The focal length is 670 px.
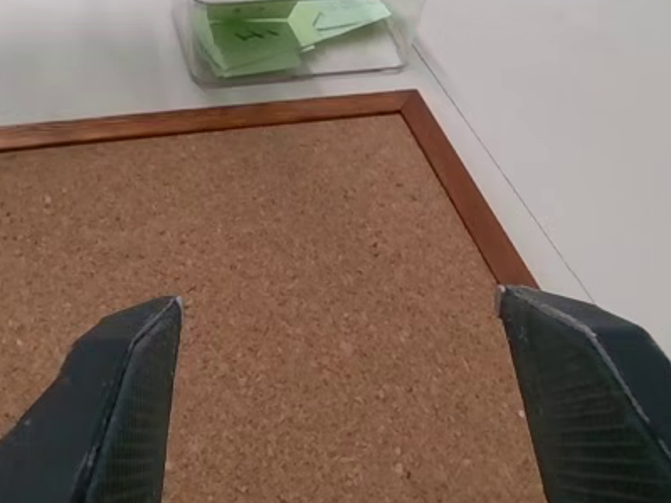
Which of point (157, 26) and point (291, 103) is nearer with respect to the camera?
point (291, 103)

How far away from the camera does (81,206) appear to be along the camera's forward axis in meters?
0.30

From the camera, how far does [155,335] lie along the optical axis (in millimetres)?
83

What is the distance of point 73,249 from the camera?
28.2 cm

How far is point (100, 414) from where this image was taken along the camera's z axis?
0.214ft

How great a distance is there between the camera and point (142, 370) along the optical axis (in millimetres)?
76

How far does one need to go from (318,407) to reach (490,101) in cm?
24.7

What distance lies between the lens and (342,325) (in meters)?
0.28

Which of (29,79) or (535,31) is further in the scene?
(535,31)

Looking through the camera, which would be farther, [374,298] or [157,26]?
[157,26]

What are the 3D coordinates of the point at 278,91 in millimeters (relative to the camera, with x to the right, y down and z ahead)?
(-34, -94, 389)

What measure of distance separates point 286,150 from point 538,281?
5.63 inches

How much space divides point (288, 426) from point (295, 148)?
0.522 ft

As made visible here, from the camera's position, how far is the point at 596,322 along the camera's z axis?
0.08 meters

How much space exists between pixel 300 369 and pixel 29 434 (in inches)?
8.08

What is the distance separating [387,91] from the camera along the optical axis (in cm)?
39.8

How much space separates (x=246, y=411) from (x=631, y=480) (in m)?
0.20

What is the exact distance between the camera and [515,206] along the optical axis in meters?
0.36

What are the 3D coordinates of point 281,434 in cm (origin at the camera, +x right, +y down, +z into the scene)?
(-2.0, 6.8, 24.6)

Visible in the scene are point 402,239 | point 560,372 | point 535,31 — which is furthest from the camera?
point 535,31

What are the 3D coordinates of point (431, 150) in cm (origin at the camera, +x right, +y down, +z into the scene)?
(5.2, -5.5, 37.0)

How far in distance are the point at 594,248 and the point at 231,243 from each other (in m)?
0.19

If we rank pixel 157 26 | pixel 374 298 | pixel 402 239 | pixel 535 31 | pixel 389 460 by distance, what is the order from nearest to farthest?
pixel 389 460
pixel 374 298
pixel 402 239
pixel 157 26
pixel 535 31
